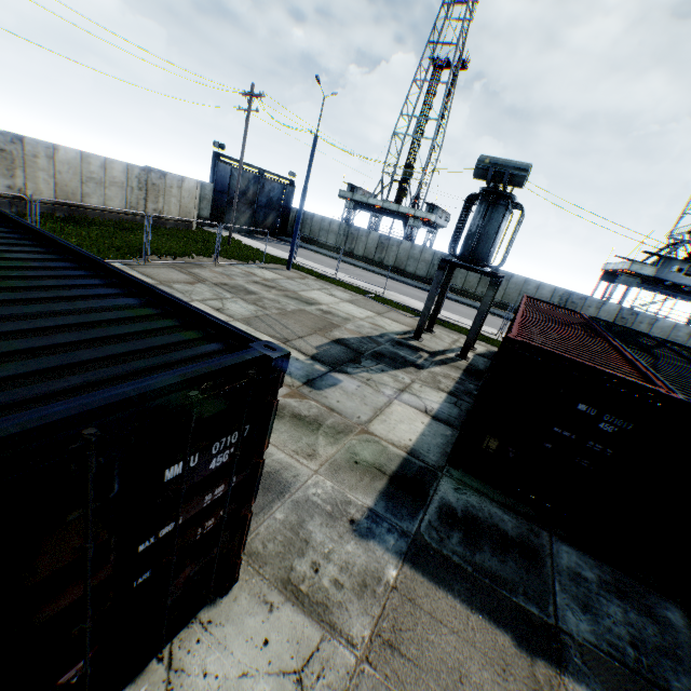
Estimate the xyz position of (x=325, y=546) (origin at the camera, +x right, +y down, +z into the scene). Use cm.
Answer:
(-28, 279, 479)

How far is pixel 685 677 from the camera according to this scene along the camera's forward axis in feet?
14.6

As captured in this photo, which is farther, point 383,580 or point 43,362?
point 383,580

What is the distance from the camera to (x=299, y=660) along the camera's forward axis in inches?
139

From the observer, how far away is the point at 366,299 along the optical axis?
2050cm

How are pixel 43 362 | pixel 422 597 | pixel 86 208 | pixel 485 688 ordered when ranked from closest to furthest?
pixel 43 362
pixel 485 688
pixel 422 597
pixel 86 208

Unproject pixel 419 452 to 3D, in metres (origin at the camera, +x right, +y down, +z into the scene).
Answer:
(1.60, 2.32, 7.47)

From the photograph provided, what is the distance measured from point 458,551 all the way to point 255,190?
35658 mm

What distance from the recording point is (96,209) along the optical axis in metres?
20.0

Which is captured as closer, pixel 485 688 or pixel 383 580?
pixel 485 688

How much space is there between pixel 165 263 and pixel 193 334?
15.0 meters

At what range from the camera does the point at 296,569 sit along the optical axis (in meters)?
4.38

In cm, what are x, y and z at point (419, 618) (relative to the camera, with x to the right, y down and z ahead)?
(91, 334, 424)

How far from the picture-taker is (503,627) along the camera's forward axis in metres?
4.41

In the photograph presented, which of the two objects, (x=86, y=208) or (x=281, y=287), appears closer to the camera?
(x=281, y=287)

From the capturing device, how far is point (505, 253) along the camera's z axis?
1359 centimetres

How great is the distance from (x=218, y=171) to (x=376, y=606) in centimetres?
3307

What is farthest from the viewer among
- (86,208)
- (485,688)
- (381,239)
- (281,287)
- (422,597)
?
(381,239)

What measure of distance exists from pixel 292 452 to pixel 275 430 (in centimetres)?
70

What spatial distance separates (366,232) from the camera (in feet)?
120

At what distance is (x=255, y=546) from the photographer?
4.52m

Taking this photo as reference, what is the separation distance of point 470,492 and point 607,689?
2961mm

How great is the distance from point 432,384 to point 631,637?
7058 millimetres
